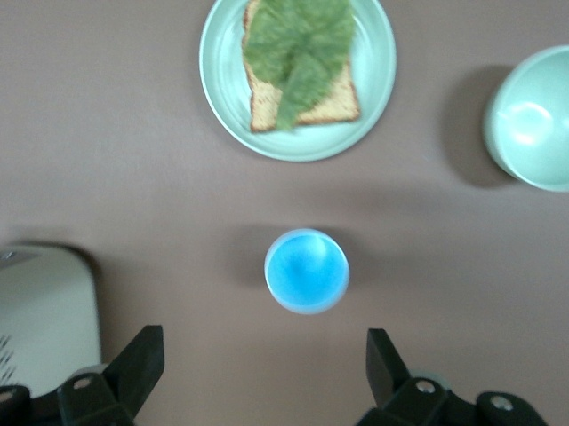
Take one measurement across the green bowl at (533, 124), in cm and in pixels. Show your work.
True size ≈ 11.8 cm
Edge pixels: (526, 60), (526, 182)
Size in the image = 182 - 60 = 122 px
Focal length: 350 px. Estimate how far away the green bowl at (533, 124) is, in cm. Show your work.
Depth = focal length * true size / size in the image = 350 * 11.8 / 122 = 33.9 cm
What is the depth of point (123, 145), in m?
0.384
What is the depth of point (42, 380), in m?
0.306
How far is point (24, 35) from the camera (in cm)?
36.8
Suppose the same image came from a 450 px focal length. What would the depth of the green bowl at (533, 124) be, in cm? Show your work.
Depth = focal length * true size / size in the image = 450 * 11.8 / 122 = 43.5 cm
